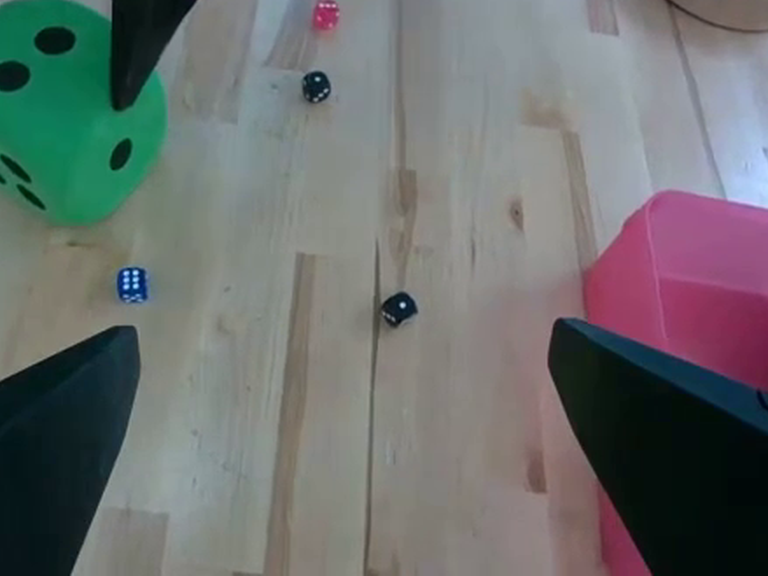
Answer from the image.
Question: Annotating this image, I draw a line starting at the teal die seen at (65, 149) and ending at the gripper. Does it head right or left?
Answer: Right

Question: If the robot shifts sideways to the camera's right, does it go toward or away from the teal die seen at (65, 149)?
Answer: Away from

